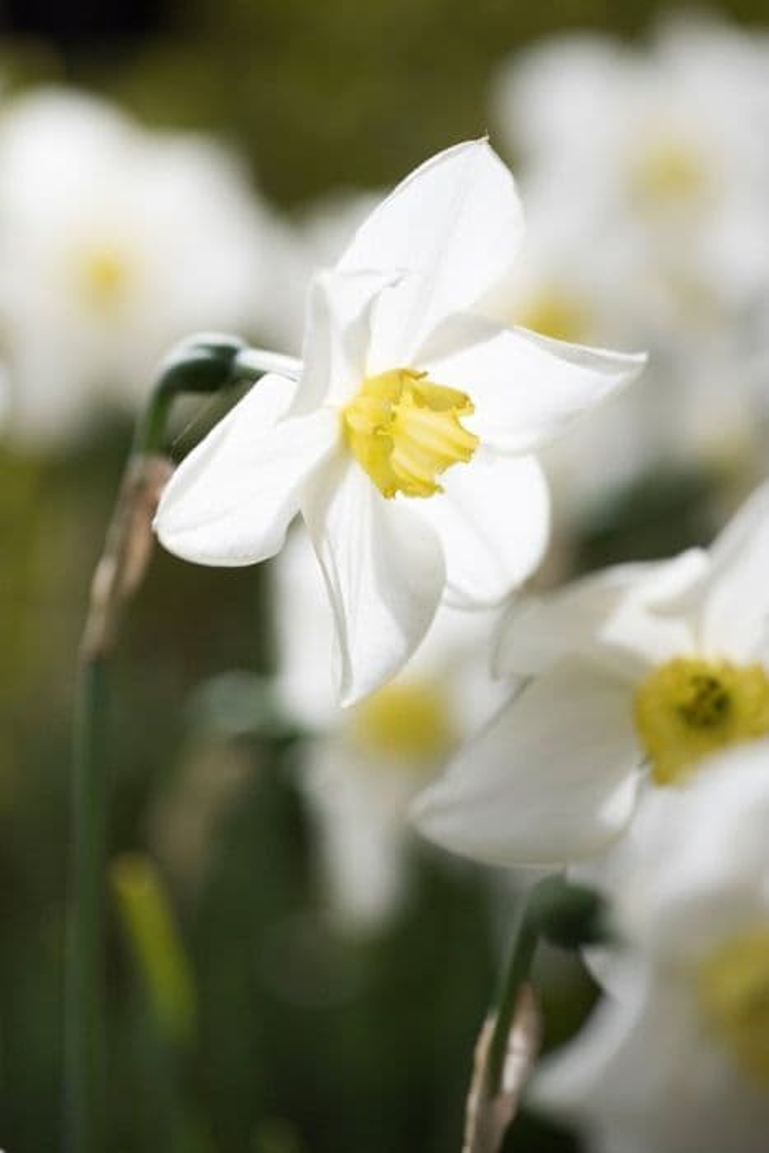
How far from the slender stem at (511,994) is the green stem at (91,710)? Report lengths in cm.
7.0 cm or so.
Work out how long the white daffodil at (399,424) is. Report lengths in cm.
About 7.0 cm.
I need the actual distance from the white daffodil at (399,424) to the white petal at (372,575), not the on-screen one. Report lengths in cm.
Roughly 2.3 cm in a straight line.
